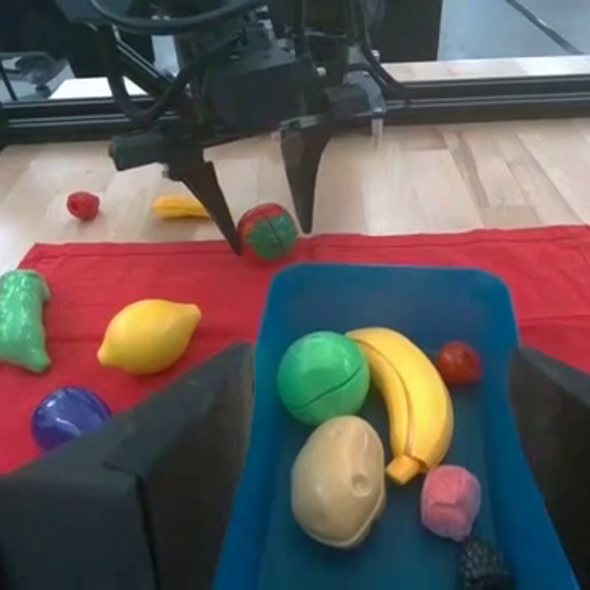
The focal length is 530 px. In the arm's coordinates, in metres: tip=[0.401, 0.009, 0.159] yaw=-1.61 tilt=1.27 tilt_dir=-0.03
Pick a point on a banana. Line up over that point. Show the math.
Banana: at (405, 376)
Where the gripper would land: below the image
Offset right in the image ≈ 0.022 m
Offset up in the image ≈ 0.118 m
Image right, in the arm's axes = (cos(yaw), sin(yaw)) = (cos(-1.61), sin(-1.61)) = (-0.039, -0.999)
Image up, in the arm's axes = (-sin(yaw), cos(yaw)) = (0.999, -0.039)
Move = offset right * image right + offset up * image up = 0.022 * (-0.039, -0.999) + 0.118 * (0.999, -0.039) = (0.117, -0.027) m
Goal = tip + move = (0.401, 0.009) + (0.117, -0.027) = (0.518, -0.018) m
Distance to move = sqrt(0.117^2 + (-0.027)^2) = 0.120 m
Lined up to begin with (within 0.02 m)? 0.120 >= 0.02, so no
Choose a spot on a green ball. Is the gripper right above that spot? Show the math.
Green ball: at (322, 374)
Where the gripper would land: below the image
Offset right in the image ≈ -0.020 m
Offset up in the image ≈ 0.109 m
Image right, in the arm's axes = (cos(yaw), sin(yaw)) = (cos(-1.61), sin(-1.61)) = (-0.039, -0.999)
Image up, in the arm's axes = (-sin(yaw), cos(yaw)) = (0.999, -0.039)
Move = offset right * image right + offset up * image up = -0.020 * (-0.039, -0.999) + 0.109 * (0.999, -0.039) = (0.110, 0.016) m
Goal = tip + move = (0.401, 0.009) + (0.110, 0.016) = (0.511, 0.025) m
Distance to move = sqrt(0.110^2 + 0.016^2) = 0.111 m
Lined up (within 0.02 m)? 0.111 >= 0.02, so no
